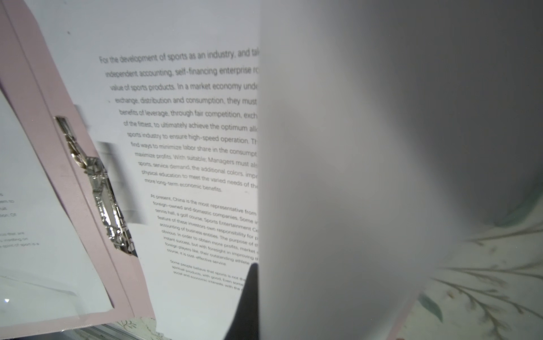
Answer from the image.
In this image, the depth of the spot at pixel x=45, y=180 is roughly 14.9cm.
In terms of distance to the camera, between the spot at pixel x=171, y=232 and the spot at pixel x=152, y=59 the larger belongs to the spot at pixel x=171, y=232.
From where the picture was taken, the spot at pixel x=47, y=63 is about 11.4cm away.
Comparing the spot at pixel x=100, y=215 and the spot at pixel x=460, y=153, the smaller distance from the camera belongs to the spot at pixel x=460, y=153.
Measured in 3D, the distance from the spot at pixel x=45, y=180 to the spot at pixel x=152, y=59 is 13.9cm.
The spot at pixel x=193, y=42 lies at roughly 9.0cm from the camera.
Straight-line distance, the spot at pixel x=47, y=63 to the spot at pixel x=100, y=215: 10.8cm.
